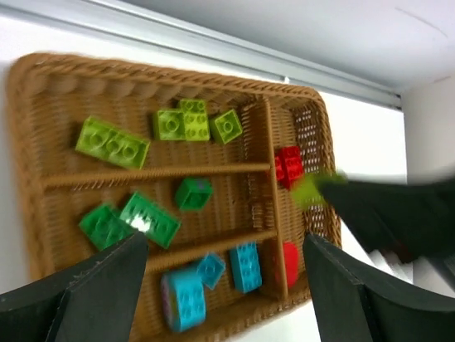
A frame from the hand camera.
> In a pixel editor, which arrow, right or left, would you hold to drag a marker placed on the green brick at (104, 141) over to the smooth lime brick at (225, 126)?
right
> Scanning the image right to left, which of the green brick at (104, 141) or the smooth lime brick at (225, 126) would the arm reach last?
the green brick
